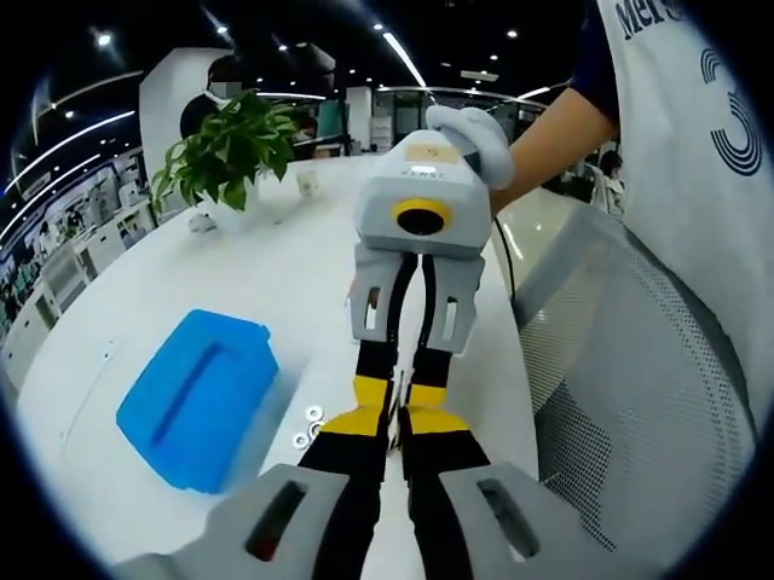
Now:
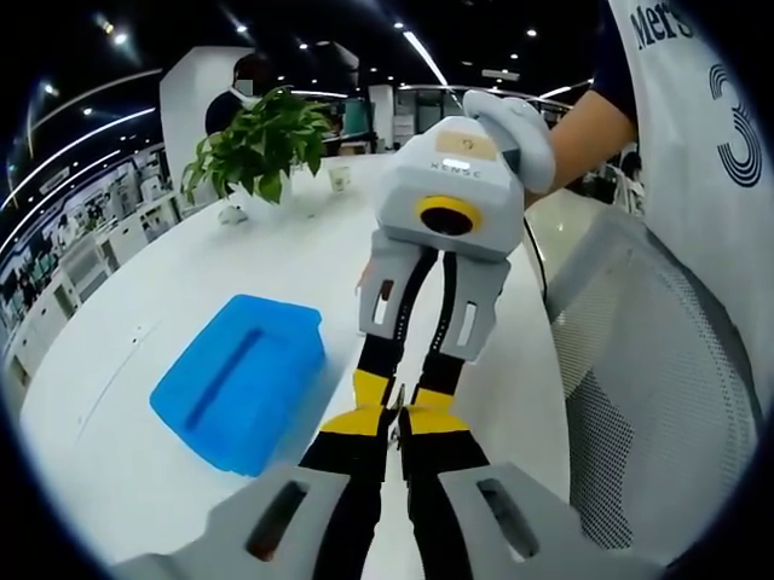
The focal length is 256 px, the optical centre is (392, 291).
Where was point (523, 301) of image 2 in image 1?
[491, 306]
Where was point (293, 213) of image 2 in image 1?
[260, 219]
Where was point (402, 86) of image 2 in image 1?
[380, 87]
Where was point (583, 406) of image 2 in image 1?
[557, 416]
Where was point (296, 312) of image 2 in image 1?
[246, 327]
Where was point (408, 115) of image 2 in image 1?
[386, 116]
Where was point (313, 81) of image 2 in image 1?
[292, 83]
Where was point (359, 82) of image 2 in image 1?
[336, 84]
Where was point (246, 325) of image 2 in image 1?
[203, 341]
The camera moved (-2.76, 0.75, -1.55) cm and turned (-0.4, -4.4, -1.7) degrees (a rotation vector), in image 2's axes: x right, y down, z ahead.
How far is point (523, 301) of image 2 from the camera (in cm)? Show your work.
Same point in image 1: (491, 306)
Lens distortion: too large to triangulate
Depth ≈ 30.9 cm
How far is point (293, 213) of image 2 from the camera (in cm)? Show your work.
Same point in image 1: (260, 219)
Lens distortion: too large to triangulate
Depth ≈ 62.7 cm
